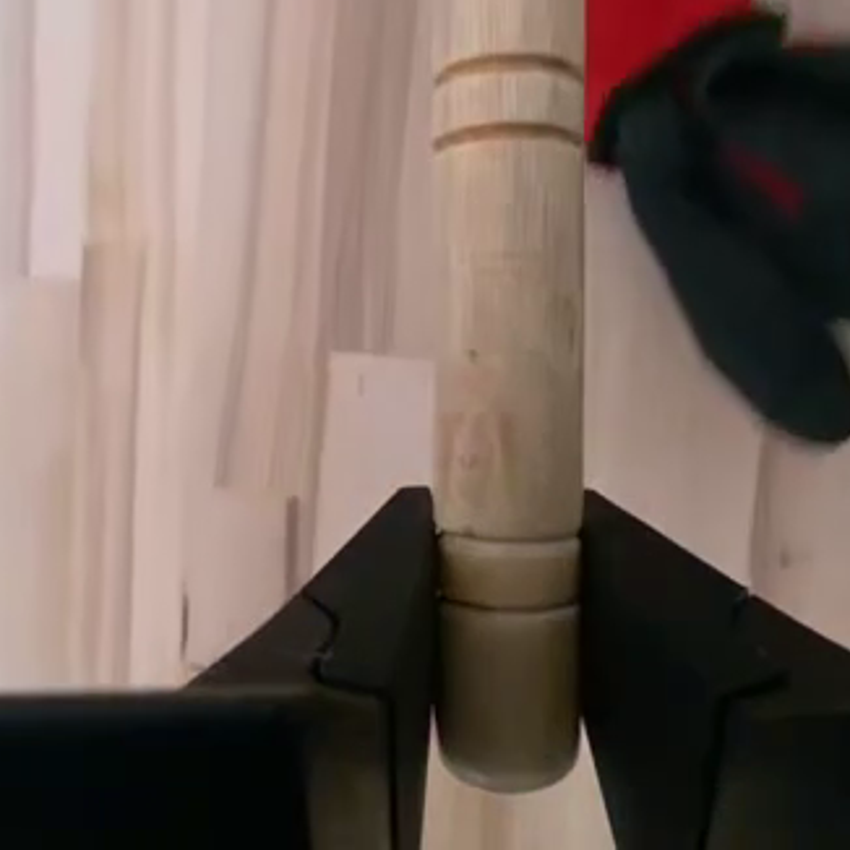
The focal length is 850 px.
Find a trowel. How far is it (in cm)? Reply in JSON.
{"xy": [512, 303], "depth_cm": 9.1}
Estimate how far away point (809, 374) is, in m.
0.188
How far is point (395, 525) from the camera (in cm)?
9.2
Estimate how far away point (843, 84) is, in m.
0.179
